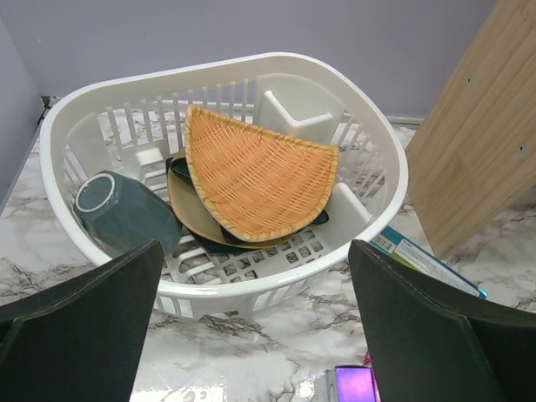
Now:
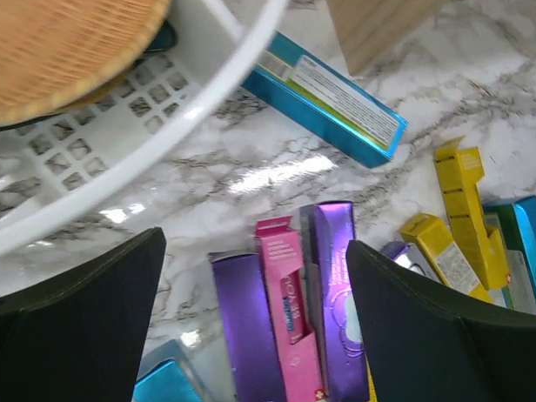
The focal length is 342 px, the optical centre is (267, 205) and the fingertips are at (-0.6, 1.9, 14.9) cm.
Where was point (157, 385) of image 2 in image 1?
out of view
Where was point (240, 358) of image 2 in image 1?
out of view
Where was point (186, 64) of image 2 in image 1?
[324, 237]
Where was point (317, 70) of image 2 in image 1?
[412, 249]
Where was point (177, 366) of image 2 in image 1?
out of view
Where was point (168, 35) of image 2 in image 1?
[324, 216]
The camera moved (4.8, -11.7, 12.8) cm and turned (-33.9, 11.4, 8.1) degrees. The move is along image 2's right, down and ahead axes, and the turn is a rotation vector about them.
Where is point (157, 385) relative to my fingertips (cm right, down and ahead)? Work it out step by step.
Same point in image 1: out of view, so can't triangulate
Estimated depth ≈ 26.3 cm
Right of the camera ≈ -8.6 cm
Down from the camera ≈ 14.1 cm
From the fingertips = (right, down, depth) - fingertips = (-8.6, 14.1, 26.3) - (-0.6, 1.9, 14.9) = (-8.0, 12.2, 11.4) cm
If I closed now, would that point be between the fingertips? no
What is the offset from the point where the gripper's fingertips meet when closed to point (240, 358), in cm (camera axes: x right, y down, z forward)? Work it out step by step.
Same point in image 1: out of view, so can't triangulate
Estimated depth ≈ 28.2 cm
Right of the camera = (x - centre x) · depth / focal length = (240 - 267) · 28.2 / 342 = -2.2 cm
Down from the camera = (y - centre y) · depth / focal length = (358 - 205) · 28.2 / 342 = 12.6 cm
From the fingertips = (right, down, depth) - fingertips = (-2.2, 12.6, 28.2) - (-0.6, 1.9, 14.9) = (-1.6, 10.7, 13.3) cm
If I closed now, would that point be between the fingertips? no
